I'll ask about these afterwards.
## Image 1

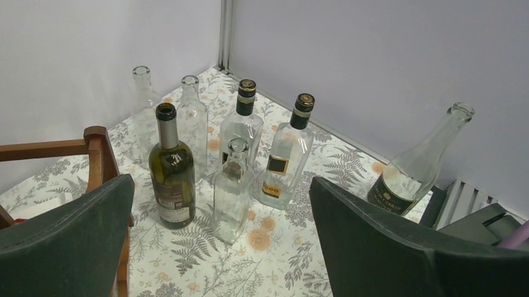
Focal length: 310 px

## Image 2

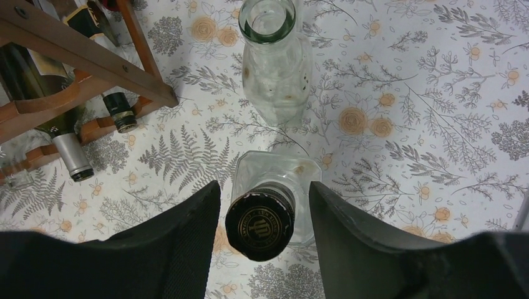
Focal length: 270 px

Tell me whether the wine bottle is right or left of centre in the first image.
left

